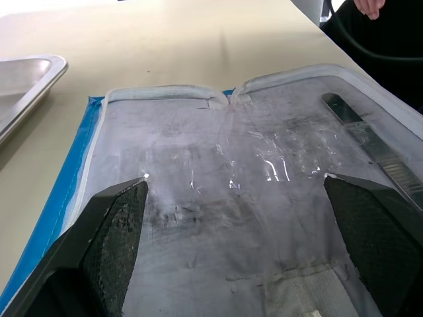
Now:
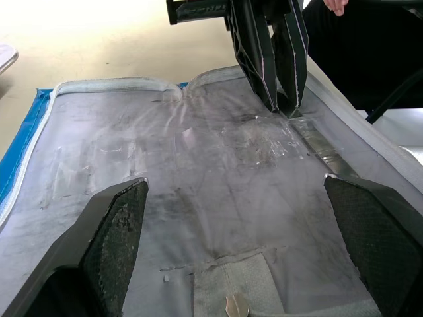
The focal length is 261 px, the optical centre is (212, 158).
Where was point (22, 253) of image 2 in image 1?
hidden
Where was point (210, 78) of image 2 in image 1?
[255, 85]
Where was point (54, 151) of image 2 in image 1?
[111, 157]
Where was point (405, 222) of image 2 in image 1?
on the gripper
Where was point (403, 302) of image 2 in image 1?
on the gripper
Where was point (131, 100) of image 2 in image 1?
[179, 107]
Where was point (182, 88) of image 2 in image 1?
[227, 95]
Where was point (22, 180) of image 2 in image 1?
[85, 184]
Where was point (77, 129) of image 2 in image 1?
[130, 135]
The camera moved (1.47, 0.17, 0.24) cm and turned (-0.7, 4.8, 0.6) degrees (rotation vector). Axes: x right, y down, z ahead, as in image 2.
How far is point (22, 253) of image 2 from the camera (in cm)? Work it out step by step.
In image 1: hidden, so can't triangulate
Depth ≈ 8.8 cm
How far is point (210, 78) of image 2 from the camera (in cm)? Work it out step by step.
In image 1: (255, 85)
Lens distortion: small
Corrected for the turn = (255, 85) rotated by (0.7, -4.8, -0.6) degrees = (232, 82)
Shift in x = 232 - 210 = 22 px
Pixels from centre = 232 - 212 = 20 px
Depth = (focal length · move right - pixels from centre · move ahead) / shift = (261 · 1.47 - 20 · 0.24) / 22 = (383.67 - 4.8) / 22 = 378.87 / 22 = 17.2 cm
